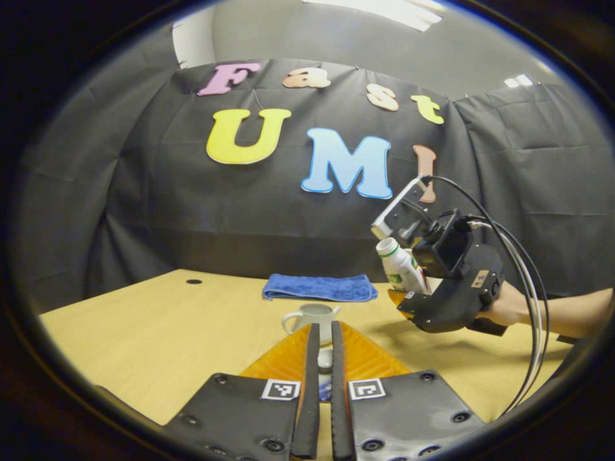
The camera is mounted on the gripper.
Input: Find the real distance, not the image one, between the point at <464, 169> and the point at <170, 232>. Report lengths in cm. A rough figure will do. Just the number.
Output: 139
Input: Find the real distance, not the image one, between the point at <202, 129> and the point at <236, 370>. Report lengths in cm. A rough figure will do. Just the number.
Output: 92
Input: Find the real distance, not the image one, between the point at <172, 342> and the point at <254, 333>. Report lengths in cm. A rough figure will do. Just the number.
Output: 16
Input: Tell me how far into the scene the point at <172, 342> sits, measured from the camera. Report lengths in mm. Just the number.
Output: 230
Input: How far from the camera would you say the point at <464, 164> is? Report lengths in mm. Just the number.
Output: 777
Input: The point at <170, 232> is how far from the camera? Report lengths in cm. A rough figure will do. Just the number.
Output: 69
